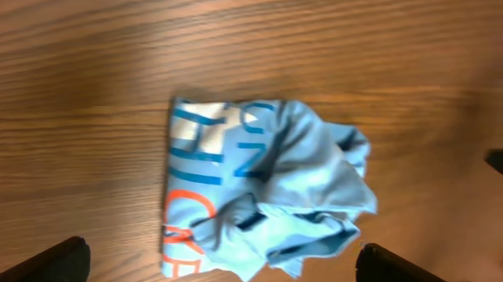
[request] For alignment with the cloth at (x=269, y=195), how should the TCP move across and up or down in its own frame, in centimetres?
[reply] The gripper should go 3.9 centimeters right and 7.2 centimeters down.
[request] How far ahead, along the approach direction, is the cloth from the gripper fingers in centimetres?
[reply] 13.9 centimeters ahead.
